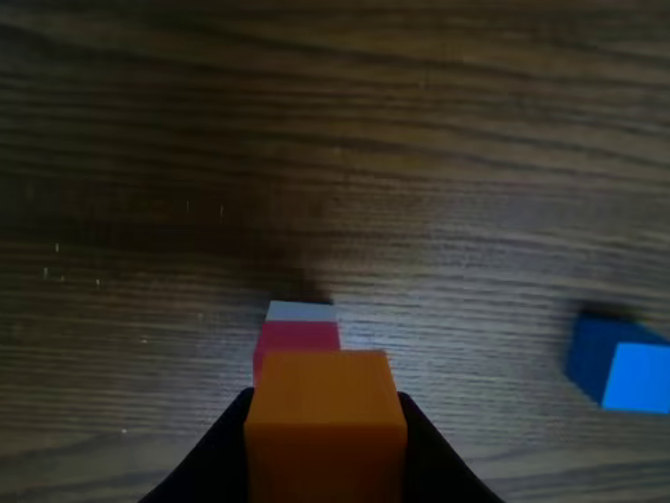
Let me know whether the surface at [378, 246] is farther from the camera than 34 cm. nope
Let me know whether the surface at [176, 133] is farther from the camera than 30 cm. nope
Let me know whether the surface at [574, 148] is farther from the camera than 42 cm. nope
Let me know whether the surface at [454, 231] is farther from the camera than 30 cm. nope
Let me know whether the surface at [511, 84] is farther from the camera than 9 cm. yep
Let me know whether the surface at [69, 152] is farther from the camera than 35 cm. nope
